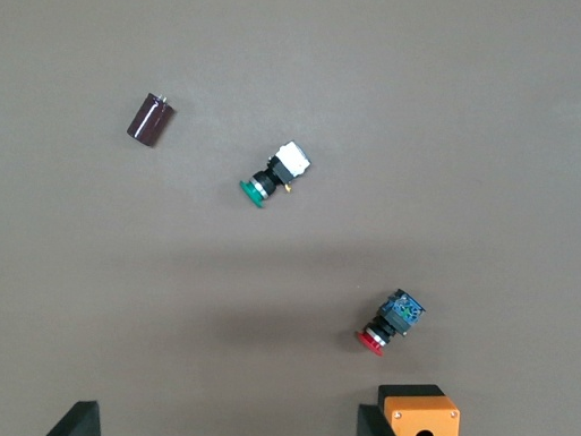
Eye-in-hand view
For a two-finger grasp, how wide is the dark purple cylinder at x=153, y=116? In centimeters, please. 3.2 centimeters
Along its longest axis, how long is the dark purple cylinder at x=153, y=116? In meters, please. 0.053 meters
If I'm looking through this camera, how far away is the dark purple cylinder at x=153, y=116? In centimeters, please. 47.8 centimeters
